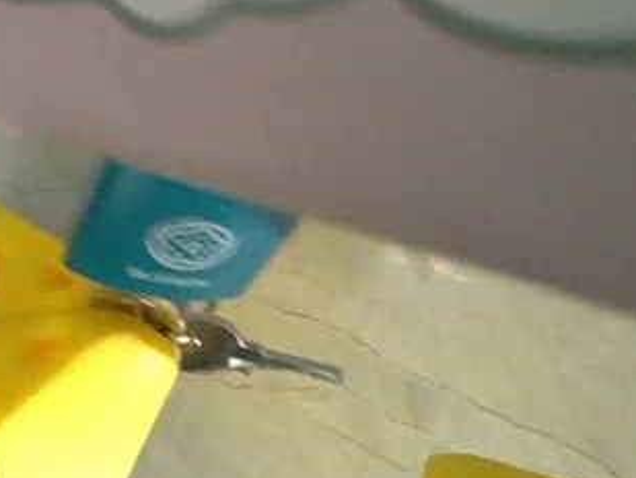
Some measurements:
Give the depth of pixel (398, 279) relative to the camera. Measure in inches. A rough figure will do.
Maybe 5 inches.
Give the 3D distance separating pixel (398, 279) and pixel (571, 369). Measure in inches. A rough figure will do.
They're about 1 inch apart.
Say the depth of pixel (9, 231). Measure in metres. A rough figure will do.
0.12 metres, roughly.
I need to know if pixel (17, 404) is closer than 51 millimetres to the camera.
No.
